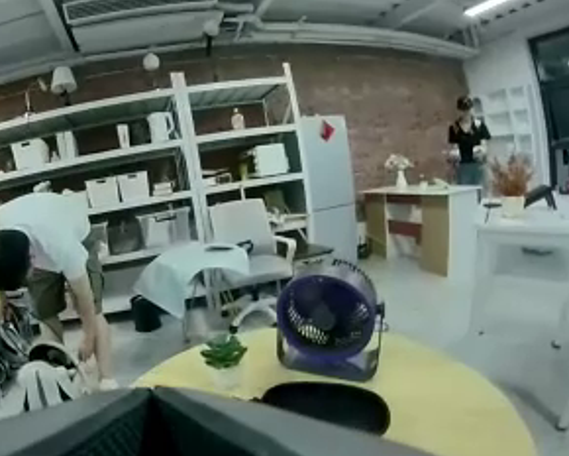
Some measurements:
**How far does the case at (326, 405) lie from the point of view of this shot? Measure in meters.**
Roughly 0.38 m

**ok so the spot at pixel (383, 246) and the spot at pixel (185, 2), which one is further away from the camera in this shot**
The spot at pixel (383, 246)

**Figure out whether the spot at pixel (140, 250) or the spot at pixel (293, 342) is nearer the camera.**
The spot at pixel (293, 342)

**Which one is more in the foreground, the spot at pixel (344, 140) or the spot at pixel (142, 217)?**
The spot at pixel (142, 217)

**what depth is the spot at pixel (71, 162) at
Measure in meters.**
Roughly 1.80 m

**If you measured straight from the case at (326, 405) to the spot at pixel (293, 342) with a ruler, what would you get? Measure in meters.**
Roughly 0.13 m

